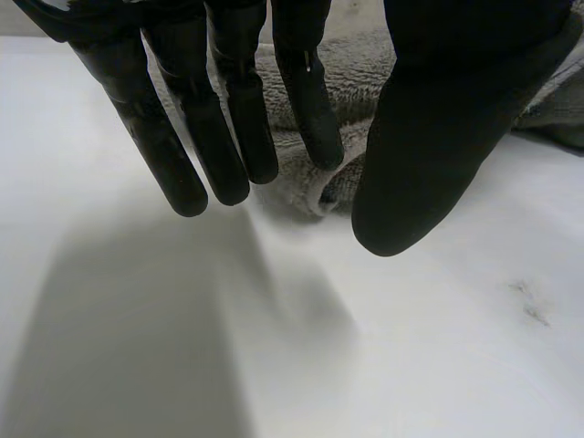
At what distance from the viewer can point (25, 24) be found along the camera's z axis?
1.836ft

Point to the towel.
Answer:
(320, 187)
